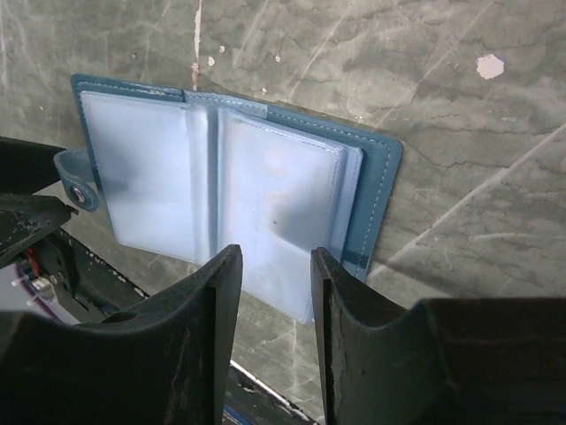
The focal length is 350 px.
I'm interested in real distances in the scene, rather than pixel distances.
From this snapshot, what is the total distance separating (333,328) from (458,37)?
93mm

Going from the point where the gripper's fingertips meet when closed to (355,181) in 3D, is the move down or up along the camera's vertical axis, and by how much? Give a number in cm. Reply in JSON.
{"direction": "up", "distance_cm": 2.8}

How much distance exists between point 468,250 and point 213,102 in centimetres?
12.1

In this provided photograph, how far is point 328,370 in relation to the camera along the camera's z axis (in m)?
0.094

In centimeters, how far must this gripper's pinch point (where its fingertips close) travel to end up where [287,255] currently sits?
1.6

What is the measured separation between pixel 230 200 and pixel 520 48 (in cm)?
12.6

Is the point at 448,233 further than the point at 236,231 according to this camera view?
No

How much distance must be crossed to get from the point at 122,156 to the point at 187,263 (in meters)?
0.087

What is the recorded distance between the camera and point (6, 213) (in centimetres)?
15.9

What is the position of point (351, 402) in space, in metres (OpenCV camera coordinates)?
(0.012, 0.038, 0.068)

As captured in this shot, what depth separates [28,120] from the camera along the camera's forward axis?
271mm

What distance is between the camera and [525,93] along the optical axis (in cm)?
10.2

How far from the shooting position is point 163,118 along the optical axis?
0.159 meters

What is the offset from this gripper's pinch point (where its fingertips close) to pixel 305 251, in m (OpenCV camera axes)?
(0.010, 0.002, 0.009)

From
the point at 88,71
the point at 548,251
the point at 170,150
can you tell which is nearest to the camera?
the point at 548,251

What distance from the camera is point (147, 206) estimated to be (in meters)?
0.188

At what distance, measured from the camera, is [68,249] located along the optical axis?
32.2cm

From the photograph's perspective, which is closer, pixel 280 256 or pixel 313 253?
pixel 313 253

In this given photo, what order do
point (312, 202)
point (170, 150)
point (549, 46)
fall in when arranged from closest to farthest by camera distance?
point (549, 46) < point (312, 202) < point (170, 150)

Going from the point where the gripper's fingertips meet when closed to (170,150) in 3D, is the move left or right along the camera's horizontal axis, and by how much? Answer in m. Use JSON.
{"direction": "left", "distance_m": 0.054}

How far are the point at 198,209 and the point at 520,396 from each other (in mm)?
168

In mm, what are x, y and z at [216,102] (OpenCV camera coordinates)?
(-33, -48, 154)

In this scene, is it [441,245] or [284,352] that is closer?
[441,245]

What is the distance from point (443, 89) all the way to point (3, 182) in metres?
0.227

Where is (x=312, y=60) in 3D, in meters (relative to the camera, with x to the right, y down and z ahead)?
(0.009, -0.057, 0.131)

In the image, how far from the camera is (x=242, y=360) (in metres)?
0.245

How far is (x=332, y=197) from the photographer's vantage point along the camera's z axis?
0.139m
